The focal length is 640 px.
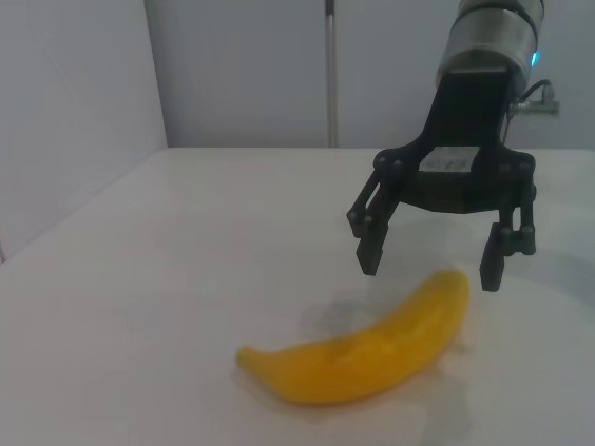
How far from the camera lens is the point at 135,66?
2.609ft

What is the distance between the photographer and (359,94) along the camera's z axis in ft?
2.692

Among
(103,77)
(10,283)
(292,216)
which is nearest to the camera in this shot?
(10,283)

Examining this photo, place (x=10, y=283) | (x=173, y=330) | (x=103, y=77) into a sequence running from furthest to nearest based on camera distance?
(x=103, y=77), (x=10, y=283), (x=173, y=330)

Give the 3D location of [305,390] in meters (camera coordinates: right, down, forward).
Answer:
(0.005, 0.097, 0.373)

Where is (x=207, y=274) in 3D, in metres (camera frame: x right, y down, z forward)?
(-0.076, 0.043, 0.538)

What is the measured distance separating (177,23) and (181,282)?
0.433 meters

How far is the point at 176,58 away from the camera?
0.849m

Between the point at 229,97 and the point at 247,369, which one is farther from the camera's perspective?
the point at 229,97

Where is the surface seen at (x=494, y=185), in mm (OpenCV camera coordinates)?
(113, -22, 374)

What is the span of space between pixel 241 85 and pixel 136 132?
15.0 cm

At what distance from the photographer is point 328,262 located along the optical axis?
54.3 cm

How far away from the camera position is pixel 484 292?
0.484 meters

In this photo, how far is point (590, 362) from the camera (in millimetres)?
404

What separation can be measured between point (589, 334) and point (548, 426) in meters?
0.099

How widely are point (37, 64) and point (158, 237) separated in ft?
0.655

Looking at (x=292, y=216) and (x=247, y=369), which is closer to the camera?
(x=247, y=369)

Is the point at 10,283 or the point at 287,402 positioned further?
the point at 10,283

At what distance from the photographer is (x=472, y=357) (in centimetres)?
41.4

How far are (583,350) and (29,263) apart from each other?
0.458 meters

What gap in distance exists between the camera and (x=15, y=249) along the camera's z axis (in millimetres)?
594

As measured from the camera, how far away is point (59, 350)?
452 millimetres

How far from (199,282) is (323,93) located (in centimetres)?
38.8
